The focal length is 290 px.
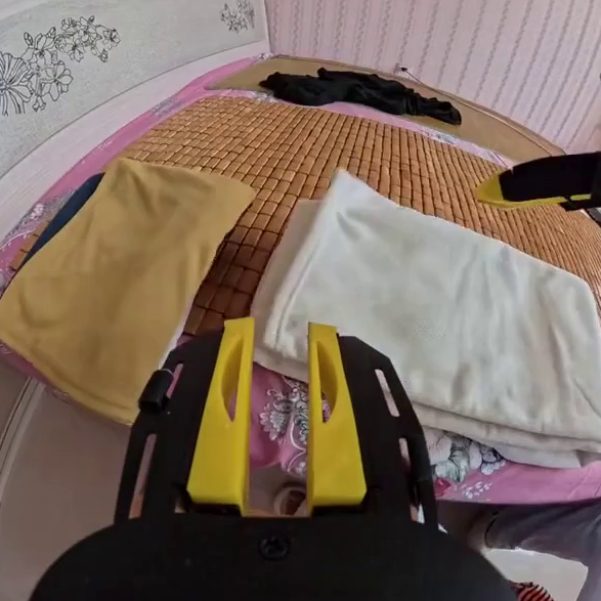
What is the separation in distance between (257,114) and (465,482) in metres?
1.175

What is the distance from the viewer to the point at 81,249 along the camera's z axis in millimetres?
348

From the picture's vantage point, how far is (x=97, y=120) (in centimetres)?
69.2

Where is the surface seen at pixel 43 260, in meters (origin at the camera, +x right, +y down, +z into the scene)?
(-0.385, -0.068, 0.326)

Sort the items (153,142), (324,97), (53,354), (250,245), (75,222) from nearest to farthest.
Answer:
(53,354), (75,222), (250,245), (153,142), (324,97)

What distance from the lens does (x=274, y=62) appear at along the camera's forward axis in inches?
60.19

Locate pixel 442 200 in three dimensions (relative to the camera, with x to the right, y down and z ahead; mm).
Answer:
(380, -270, 698)

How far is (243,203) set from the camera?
1.343ft

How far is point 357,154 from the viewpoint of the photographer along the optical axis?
0.786 meters

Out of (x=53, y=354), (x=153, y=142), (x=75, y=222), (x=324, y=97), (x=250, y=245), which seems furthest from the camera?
(x=324, y=97)

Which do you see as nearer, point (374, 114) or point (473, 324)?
point (473, 324)

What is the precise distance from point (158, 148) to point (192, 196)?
0.530 m

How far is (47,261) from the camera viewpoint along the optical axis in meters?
0.328

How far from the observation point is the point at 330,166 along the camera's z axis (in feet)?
2.353

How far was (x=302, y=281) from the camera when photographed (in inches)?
15.73

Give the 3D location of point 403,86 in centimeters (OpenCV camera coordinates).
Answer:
(52.4, -106.8, 117.0)

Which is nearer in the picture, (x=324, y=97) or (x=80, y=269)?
(x=80, y=269)

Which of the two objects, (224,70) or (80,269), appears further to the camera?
(224,70)

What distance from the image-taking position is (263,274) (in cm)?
44.4

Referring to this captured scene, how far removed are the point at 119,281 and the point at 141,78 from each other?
3.311ft

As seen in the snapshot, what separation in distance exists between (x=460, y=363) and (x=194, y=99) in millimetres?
1302

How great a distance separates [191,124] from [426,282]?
2.941 feet

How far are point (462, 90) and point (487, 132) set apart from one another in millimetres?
830
